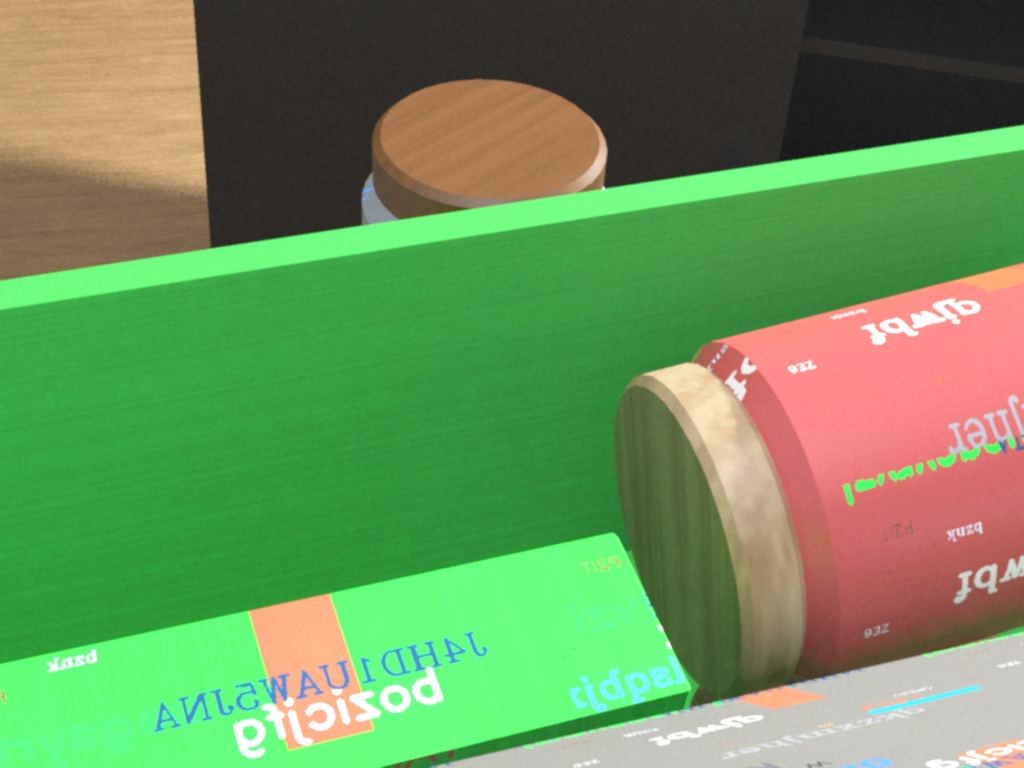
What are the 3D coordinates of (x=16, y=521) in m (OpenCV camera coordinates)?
(-0.114, 0.032, 0.389)

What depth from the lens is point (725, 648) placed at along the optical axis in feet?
1.188

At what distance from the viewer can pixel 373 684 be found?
309 millimetres

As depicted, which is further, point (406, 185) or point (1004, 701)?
point (406, 185)

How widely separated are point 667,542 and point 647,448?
2.2cm

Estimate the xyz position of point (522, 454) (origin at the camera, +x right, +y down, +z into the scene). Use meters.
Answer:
(0.003, 0.018, 0.432)

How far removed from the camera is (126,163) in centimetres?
218.8

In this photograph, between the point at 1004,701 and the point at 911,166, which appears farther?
the point at 911,166

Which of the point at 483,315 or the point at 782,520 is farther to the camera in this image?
the point at 483,315

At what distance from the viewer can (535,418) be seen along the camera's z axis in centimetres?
42.5

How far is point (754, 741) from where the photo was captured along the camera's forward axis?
248 millimetres

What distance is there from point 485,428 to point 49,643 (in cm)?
12.0

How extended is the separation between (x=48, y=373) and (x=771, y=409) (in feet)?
0.508

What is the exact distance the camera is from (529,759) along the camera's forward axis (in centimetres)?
26.1

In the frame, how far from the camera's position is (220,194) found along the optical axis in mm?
1314

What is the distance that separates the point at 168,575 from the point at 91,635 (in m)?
0.026

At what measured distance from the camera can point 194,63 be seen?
2388mm
